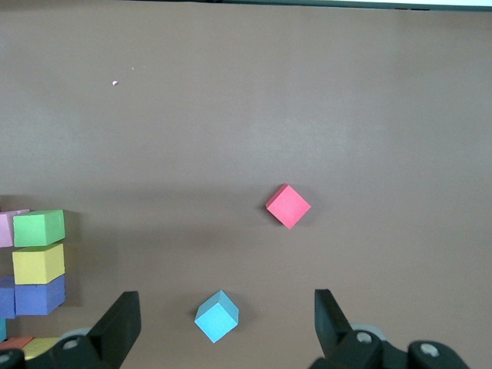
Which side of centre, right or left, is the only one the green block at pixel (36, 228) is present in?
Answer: left
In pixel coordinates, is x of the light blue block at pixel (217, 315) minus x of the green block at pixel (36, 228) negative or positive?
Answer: positive
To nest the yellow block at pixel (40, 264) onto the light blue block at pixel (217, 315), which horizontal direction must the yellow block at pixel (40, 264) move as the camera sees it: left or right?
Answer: right
